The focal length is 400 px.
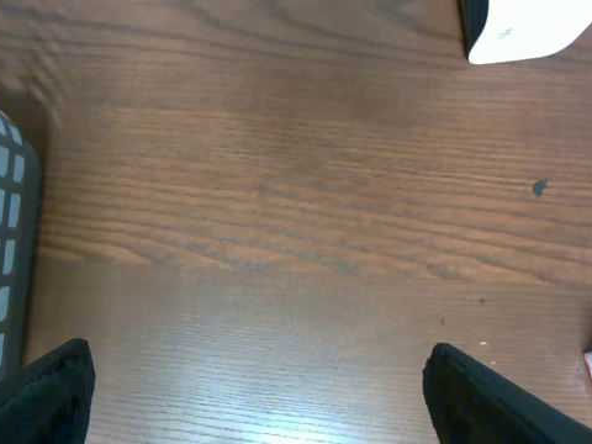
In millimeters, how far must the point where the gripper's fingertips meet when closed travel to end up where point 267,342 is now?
260

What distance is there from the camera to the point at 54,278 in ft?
1.117

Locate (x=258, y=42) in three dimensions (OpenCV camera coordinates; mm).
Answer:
(-36, -167, 370)

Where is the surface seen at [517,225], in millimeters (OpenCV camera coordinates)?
(191, 3, 364)

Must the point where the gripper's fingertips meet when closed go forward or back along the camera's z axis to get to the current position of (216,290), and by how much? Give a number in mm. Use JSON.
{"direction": "forward", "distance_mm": 252}

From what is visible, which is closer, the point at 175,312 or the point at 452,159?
the point at 175,312

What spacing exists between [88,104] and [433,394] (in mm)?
377

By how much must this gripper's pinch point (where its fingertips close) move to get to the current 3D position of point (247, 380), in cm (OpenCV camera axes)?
(-3.3, 10.2, 24.6)

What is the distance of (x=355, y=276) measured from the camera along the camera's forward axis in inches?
13.91

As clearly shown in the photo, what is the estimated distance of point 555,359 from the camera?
35.5 centimetres

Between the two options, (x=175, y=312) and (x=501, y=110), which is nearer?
(x=175, y=312)

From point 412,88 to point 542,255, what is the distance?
185mm

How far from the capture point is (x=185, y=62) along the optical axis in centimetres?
36.5

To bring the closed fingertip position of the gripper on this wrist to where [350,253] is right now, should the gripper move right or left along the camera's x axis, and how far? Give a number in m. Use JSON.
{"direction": "right", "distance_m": 0.056}

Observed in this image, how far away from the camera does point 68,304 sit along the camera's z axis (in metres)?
0.339

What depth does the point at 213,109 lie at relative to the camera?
14.25 inches

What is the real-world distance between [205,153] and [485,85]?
260 millimetres

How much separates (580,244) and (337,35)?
28.2 centimetres

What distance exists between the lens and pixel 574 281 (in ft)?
1.185

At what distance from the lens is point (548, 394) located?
35.2cm

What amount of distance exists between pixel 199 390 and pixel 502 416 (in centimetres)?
31.5

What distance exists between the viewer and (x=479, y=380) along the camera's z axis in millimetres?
76

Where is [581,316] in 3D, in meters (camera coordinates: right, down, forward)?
(0.241, 0.080, 0.359)

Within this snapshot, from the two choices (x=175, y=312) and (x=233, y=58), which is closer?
(x=175, y=312)

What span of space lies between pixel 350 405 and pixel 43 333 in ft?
0.904
